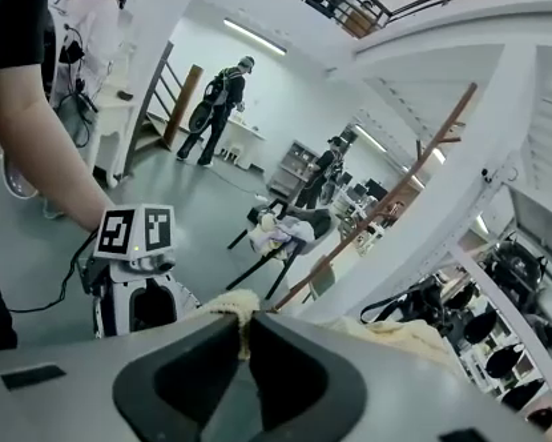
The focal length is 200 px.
Input: Which of these two is further from the camera: the surface at x=142, y=127, the surface at x=115, y=172? Tell me briefly.
Output: Probably the surface at x=142, y=127.
Input: Between the surface at x=378, y=68 and the yellow fabric at pixel x=230, y=306, what's the distance? Tell me briefly.
Output: Best guess: 3.09m.
